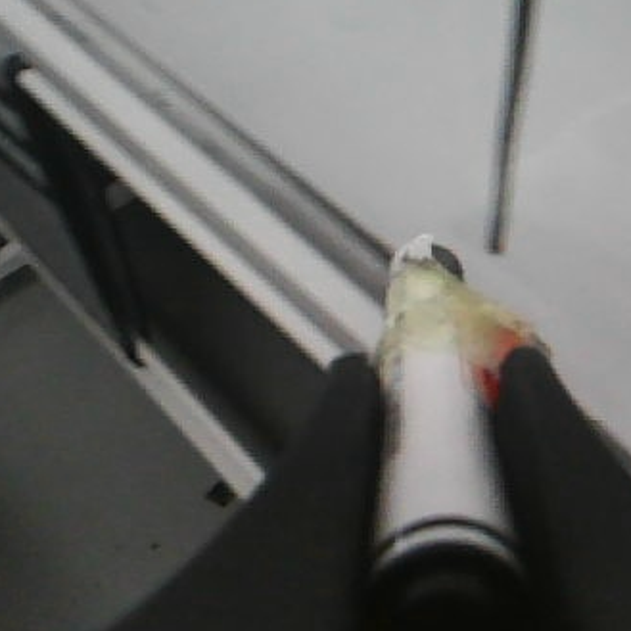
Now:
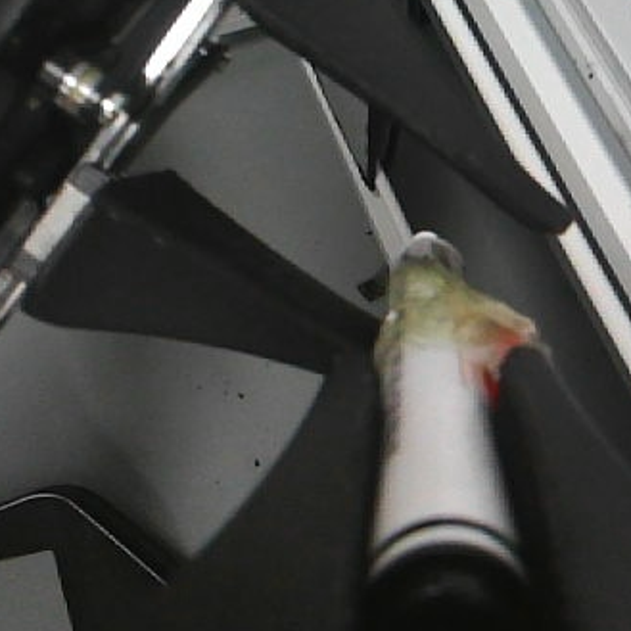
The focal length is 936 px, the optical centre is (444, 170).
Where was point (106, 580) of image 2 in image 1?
out of view
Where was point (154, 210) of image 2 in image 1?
moved
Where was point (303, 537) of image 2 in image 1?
on the gripper
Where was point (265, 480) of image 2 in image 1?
on the gripper
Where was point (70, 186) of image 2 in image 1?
out of view
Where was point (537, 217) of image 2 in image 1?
moved
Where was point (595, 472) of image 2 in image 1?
on the gripper
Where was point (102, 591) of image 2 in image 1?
out of view
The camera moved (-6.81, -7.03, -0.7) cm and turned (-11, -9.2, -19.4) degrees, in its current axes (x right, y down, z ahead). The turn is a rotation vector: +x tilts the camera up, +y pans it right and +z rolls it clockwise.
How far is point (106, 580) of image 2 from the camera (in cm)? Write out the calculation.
In image 1: out of view, so can't triangulate
Estimated depth ≈ 85.1 cm
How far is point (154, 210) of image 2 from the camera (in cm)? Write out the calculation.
In image 1: it moved, so can't triangulate
Estimated depth ≈ 14.7 cm
